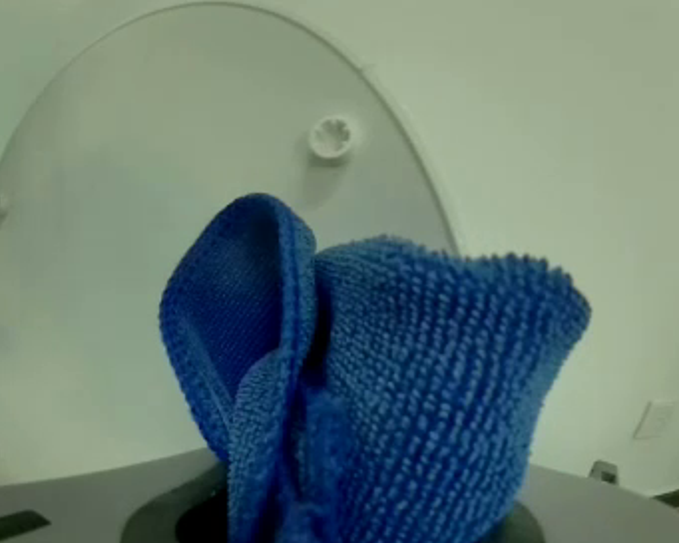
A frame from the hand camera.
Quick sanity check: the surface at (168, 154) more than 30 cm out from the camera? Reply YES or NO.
NO
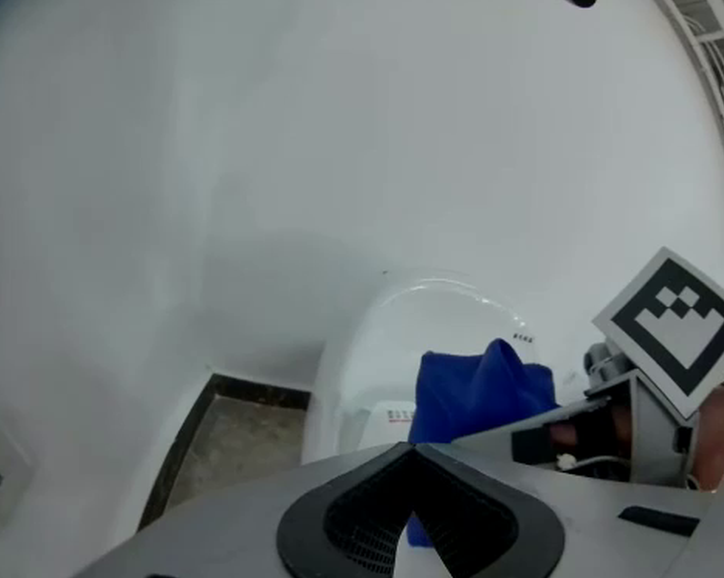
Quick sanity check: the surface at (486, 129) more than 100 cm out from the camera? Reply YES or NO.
NO
